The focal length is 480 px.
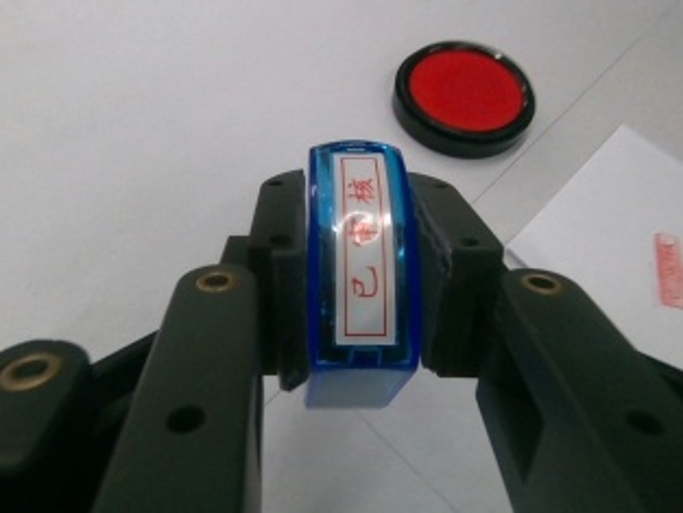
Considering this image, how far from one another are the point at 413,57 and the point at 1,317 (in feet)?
0.714

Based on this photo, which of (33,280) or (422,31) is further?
(422,31)

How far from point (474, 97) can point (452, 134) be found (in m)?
0.029

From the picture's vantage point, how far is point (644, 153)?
23.9cm

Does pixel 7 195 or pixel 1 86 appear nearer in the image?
pixel 7 195

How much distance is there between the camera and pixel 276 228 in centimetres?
9.1

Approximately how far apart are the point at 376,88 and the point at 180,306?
0.668 feet

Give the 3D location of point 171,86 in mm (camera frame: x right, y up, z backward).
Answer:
(-86, 86, -236)

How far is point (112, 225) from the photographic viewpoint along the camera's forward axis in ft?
0.644

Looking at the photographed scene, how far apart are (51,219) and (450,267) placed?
181mm

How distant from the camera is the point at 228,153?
0.219 meters

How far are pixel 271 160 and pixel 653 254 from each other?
0.571ft

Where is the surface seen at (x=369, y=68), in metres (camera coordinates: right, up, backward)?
(0.015, 0.100, -0.253)

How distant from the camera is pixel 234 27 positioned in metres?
0.261

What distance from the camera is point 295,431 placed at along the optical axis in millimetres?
164

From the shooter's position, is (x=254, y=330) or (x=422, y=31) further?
(x=422, y=31)

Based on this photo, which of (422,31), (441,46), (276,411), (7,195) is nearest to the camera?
(276,411)

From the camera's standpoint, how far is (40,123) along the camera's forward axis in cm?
21.9

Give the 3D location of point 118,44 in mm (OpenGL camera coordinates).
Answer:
(-119, 114, -248)

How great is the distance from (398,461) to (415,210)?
0.323 feet

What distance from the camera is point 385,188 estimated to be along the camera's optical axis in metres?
0.105

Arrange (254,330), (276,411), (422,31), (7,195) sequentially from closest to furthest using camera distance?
(254,330) → (276,411) → (7,195) → (422,31)

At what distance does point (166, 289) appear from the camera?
0.185 meters
